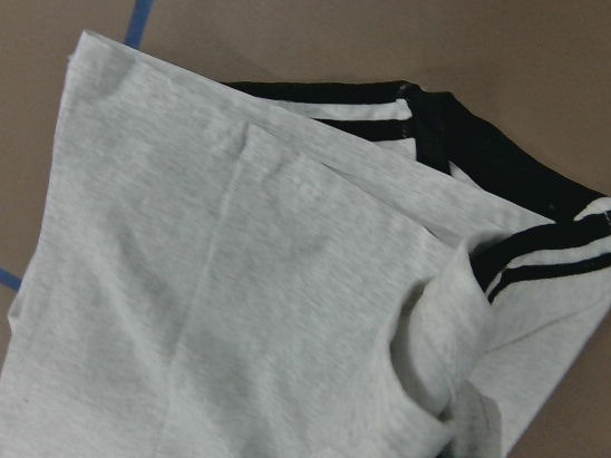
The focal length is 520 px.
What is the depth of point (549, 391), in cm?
28.0
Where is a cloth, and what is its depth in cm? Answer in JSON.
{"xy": [167, 352], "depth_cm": 31.9}
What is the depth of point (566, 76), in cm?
26.2
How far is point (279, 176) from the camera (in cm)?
28.9
